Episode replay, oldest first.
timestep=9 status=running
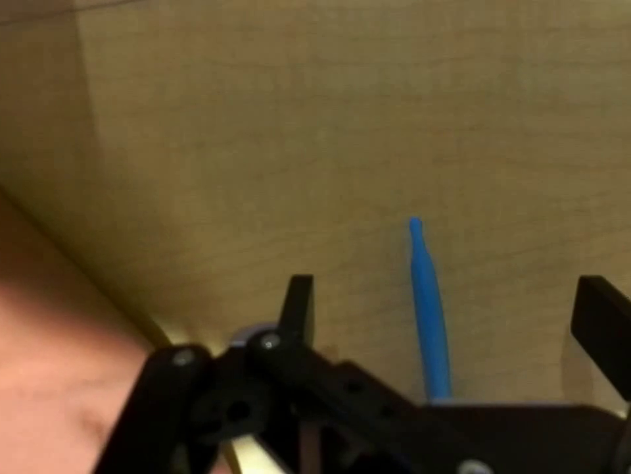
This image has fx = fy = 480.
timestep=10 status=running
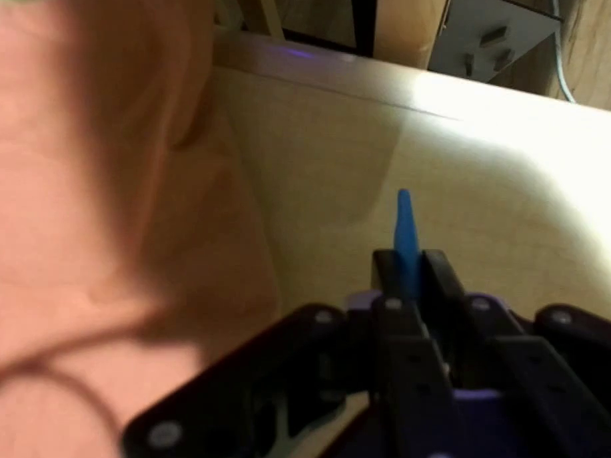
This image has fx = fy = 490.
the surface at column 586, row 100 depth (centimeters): 101
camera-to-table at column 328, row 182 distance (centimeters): 25
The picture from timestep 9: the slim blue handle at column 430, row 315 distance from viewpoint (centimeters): 18
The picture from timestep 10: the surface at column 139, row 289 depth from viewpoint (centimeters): 22
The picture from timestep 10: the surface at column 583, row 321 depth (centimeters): 12
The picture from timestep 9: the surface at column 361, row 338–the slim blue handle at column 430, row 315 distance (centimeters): 3
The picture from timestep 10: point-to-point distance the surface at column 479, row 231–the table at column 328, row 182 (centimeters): 8
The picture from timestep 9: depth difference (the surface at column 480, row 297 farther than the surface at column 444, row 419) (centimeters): 9
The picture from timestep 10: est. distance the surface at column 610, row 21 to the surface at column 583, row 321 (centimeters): 116
